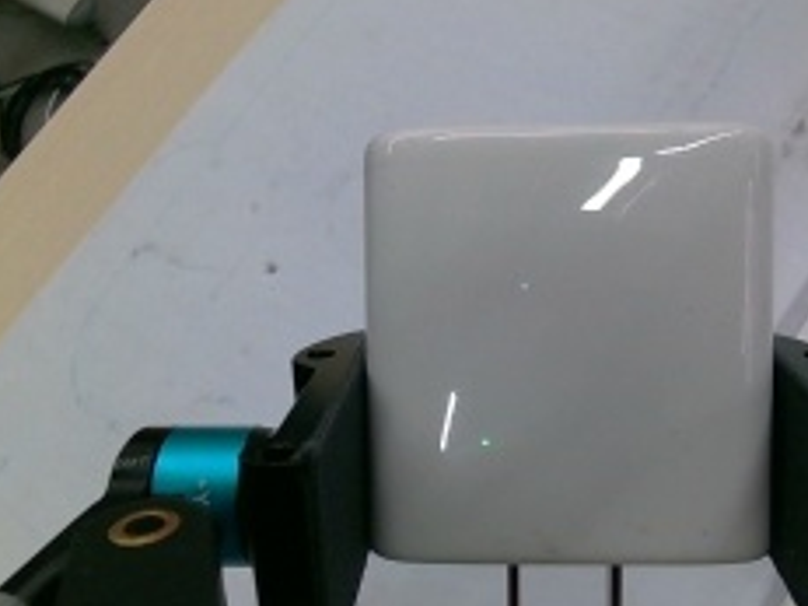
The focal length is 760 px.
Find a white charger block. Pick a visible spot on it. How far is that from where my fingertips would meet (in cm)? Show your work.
Where the fingertips would meet: at (558, 432), depth ≈ 11.4 cm
White charger block: at (568, 257), depth ≈ 7.6 cm
Forward = object depth - fingertip depth = 7.6 - 11.4 = -3.8 cm
Right of the fingertips ≈ -0.2 cm
Down from the fingertips ≈ -2.0 cm
Distance = √(forward² + right² + down²) = √((-3.8)² + (-0.2)² + (-2.0)²) = 4.3 cm
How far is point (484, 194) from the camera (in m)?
0.077
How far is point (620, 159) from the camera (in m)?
0.075
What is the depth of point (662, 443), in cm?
7.8
